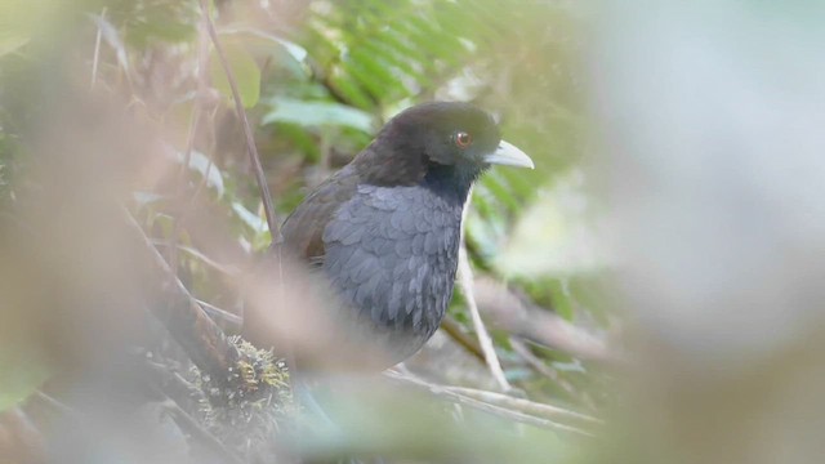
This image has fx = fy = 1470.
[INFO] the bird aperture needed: 105 mm
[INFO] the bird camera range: 1011 mm
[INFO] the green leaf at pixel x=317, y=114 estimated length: 75 mm
